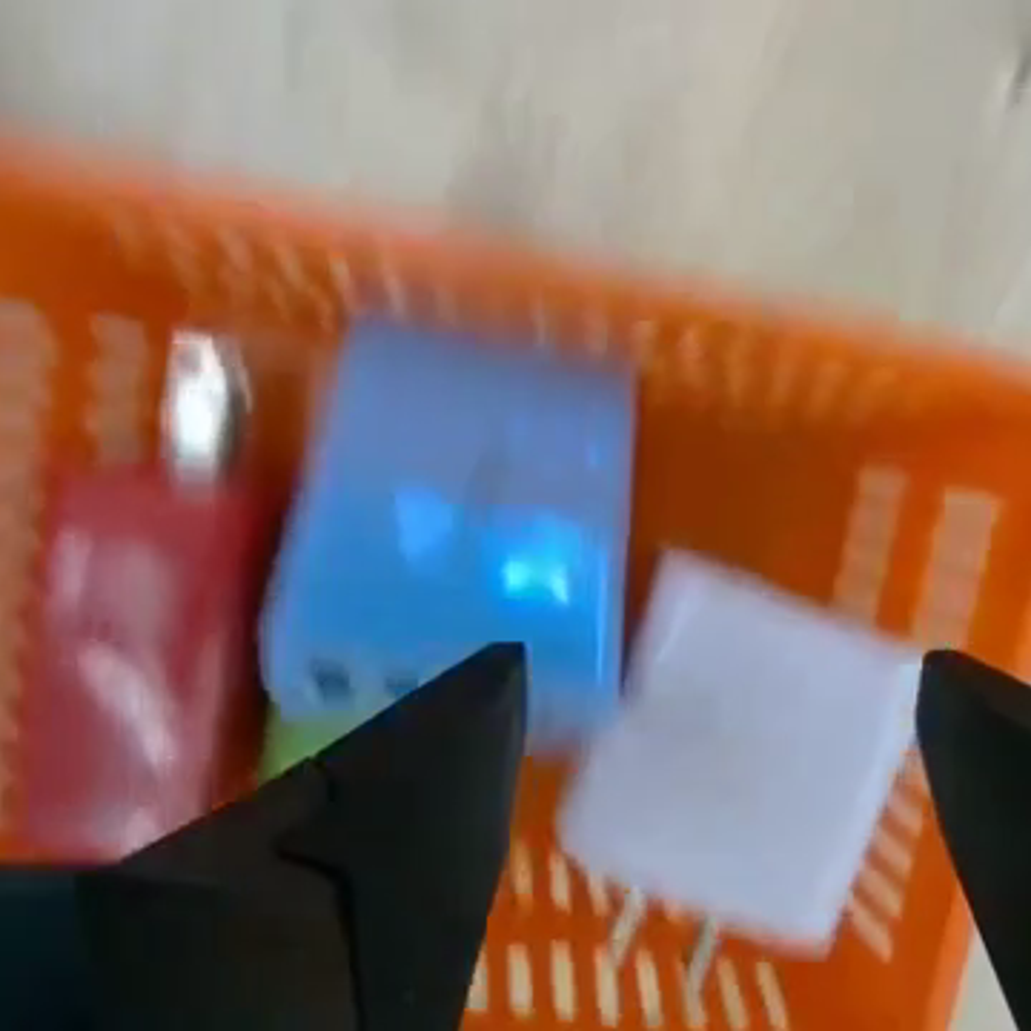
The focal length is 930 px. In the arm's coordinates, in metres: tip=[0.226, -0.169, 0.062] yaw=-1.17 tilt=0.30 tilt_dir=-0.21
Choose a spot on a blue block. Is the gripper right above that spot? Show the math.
Blue block: pixel (459, 545)
Spot straight below the gripper: (700, 667)
Offset right in the image ≈ -0.031 m
Offset up in the image ≈ 0.015 m
Image right, in the arm's axes = (cos(yaw), sin(yaw)) = (cos(-1.17), sin(-1.17)) = (0.390, -0.921)
Image up, in the arm's axes = (-sin(yaw), cos(yaw)) = (0.921, 0.390)
Move = offset right * image right + offset up * image up = -0.031 * (0.390, -0.921) + 0.015 * (0.921, 0.390) = (0.002, 0.034) m
Target = tip + move = (0.226, -0.169) + (0.002, 0.034) = (0.228, -0.135) m
Distance to move = sqrt(0.002^2 + 0.034^2) = 0.034 m
Lined up (within 0.02 m)? 0.034 >= 0.02, so no
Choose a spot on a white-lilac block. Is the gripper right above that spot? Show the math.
White-lilac block: pixel (731, 751)
Spot straight below the gripper: (700, 667)
Offset right in the image ≈ 0.004 m
Offset up in the image ≈ -0.011 m
Image right, in the arm's axes = (cos(yaw), sin(yaw)) = (cos(-1.17), sin(-1.17)) = (0.390, -0.921)
Image up, in the arm's axes = (-sin(yaw), cos(yaw)) = (0.921, 0.390)
Move = offset right * image right + offset up * image up = 0.004 * (0.390, -0.921) + (-0.011) * (0.921, 0.390) = (-0.009, -0.008) m
Target = tip + move = (0.226, -0.169) + (-0.009, -0.008) = (0.217, -0.177) m
Distance to move = sqrt((-0.009)^2 + (-0.008)^2) = 0.012 m
Lined up (within 0.02 m)? 0.012 < 0.02, so yes
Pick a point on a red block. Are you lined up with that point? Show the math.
Red block: pixel (133, 645)
Spot straight below the gripper: (700, 667)
Offset right in the image ≈ -0.073 m
Offset up in the image ≈ 0.002 m
Image right, in the arm's axes = (cos(yaw), sin(yaw)) = (cos(-1.17), sin(-1.17)) = (0.390, -0.921)
Image up, in the arm's axes = (-sin(yaw), cos(yaw)) = (0.921, 0.390)
Move = offset right * image right + offset up * image up = -0.073 * (0.390, -0.921) + 0.002 * (0.921, 0.390) = (-0.027, 0.068) m
Target = tip + move = (0.226, -0.169) + (-0.027, 0.068) = (0.199, -0.101) m
Distance to move = sqrt((-0.027)^2 + 0.068^2) = 0.073 m
Lined up (within 0.02 m)? 0.073 >= 0.02, so no
